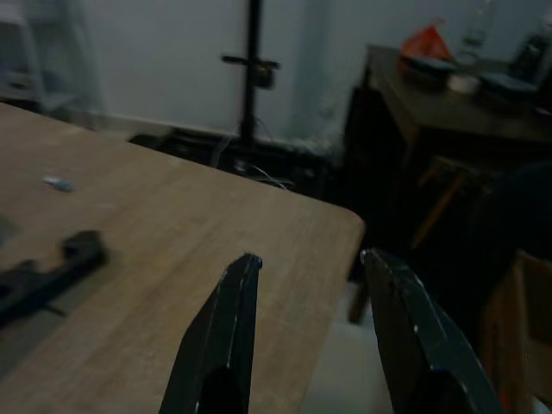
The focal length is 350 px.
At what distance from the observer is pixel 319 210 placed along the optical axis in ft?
1.342

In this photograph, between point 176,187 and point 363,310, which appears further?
point 363,310

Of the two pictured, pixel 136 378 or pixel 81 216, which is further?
pixel 81 216

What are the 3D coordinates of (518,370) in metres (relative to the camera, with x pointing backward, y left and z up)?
(-0.460, -0.312, -0.214)

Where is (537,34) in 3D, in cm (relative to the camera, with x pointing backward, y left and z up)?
(-96.8, -70.7, 47.0)

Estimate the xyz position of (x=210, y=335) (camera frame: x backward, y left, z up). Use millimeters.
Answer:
(-71, 14, -26)

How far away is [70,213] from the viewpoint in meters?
0.380

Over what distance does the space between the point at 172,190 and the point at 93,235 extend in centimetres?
11.7

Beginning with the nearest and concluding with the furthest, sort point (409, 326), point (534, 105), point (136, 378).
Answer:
1. point (409, 326)
2. point (136, 378)
3. point (534, 105)

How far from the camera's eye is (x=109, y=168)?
463 millimetres

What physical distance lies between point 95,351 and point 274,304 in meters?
0.136

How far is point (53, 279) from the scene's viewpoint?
28.1 centimetres

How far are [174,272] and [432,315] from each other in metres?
0.277

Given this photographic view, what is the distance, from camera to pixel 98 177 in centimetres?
44.6

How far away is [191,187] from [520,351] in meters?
0.487

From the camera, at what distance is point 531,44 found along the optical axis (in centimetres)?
98.3

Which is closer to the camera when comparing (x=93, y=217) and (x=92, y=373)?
(x=92, y=373)

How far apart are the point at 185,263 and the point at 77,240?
0.101m

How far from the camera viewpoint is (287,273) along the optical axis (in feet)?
1.069

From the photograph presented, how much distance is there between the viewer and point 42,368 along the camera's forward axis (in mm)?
235

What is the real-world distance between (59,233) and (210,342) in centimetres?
35.0

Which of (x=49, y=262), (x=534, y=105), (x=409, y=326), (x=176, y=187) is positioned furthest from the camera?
(x=534, y=105)

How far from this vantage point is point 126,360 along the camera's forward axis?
24.4cm
